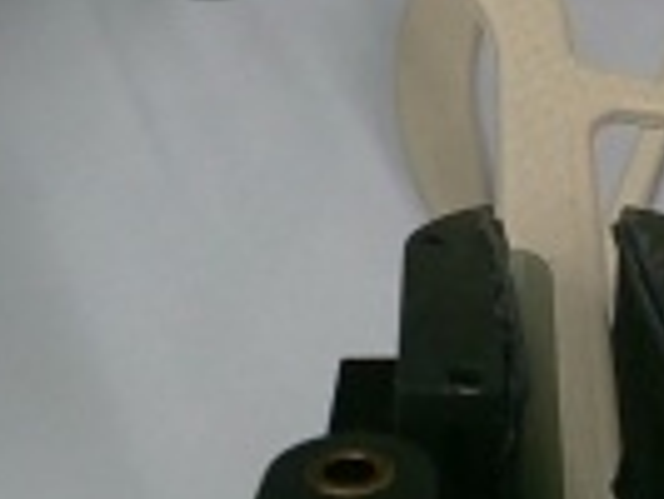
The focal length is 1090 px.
(1) What's the depth to the spot at column 381, row 261?
Solution: 8.8 inches
(2) In terms of depth, which comes first from the camera: the spot at column 202, row 67 or the spot at column 132, row 386?
Solution: the spot at column 132, row 386
(3) Tell me how far it is between the spot at column 391, row 92 and the spot at column 656, row 152.
Solution: 2.5 inches
(4) the spot at column 391, row 92 or the spot at column 656, row 152 nearer to camera
Solution: the spot at column 656, row 152
(5) What is the distance between the camera and the spot at column 381, row 132?
Solution: 9.4 inches
(6) Can you tell how far the spot at column 97, row 291 is from the camera?
Solution: 9.7 inches
(7) Measure how far the spot at column 381, row 261 and the spot at column 381, row 132 are from each other.
Solution: 1.3 inches
